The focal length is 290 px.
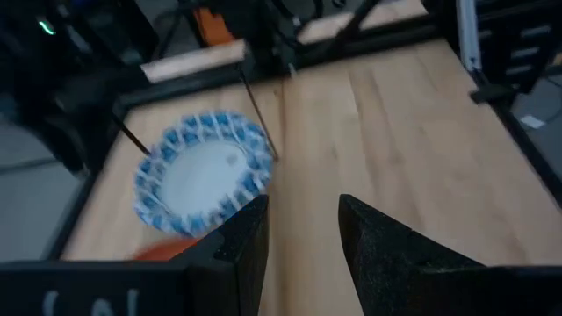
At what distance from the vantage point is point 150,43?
291.5 cm

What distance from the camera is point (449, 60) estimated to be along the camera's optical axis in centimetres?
53.3

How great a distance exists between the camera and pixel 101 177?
1.901 feet

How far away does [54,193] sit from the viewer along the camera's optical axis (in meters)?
1.976

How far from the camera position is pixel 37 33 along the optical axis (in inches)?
9.20

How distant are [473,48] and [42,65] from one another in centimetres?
61.0

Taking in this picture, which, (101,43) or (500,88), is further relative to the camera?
(101,43)

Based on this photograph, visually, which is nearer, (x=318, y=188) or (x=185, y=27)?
(x=318, y=188)

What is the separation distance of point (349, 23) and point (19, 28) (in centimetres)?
50.2

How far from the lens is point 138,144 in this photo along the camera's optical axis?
45.1 cm

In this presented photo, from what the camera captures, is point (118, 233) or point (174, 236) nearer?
point (174, 236)

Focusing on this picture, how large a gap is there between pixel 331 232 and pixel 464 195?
182mm

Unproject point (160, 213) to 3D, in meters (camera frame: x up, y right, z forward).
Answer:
(-0.071, -0.164, 0.379)

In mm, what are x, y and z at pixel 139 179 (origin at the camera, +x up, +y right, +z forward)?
(-26, -199, 391)

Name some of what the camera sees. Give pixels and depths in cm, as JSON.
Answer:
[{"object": "blue-and-white plate", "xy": [204, 171], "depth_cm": 41.7}]

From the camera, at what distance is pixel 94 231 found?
1.629ft

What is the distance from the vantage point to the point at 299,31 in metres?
0.708

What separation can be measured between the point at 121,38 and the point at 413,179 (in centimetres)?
305.3
